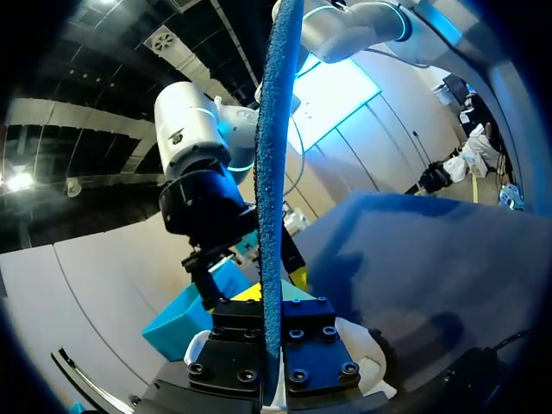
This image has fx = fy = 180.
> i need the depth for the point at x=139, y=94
223 cm.
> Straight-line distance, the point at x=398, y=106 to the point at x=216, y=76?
364 cm.
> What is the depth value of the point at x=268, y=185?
5 cm.
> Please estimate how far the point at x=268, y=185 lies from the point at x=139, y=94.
408 cm.
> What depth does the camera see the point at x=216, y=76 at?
312 cm.
